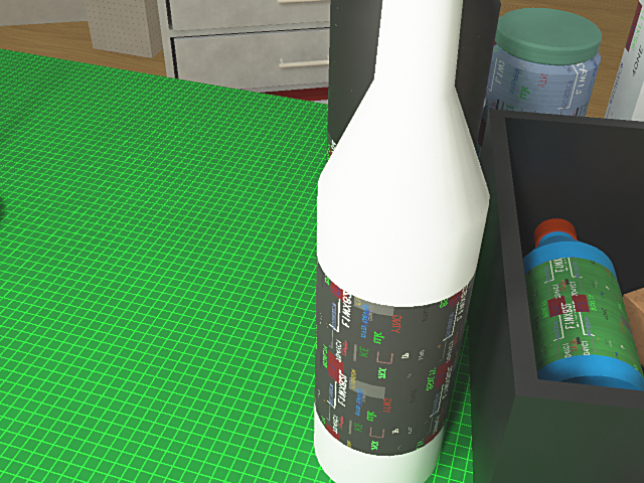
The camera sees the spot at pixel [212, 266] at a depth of 22.1 inches.
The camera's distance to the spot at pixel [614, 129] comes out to 19.8 inches.
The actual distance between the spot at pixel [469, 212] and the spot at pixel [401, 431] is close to 5.2 inches.
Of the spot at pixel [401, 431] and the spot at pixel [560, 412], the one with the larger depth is the spot at pixel [401, 431].
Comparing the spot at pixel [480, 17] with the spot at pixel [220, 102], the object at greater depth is the spot at pixel [220, 102].
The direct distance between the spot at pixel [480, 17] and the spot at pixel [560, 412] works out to 7.4 inches.
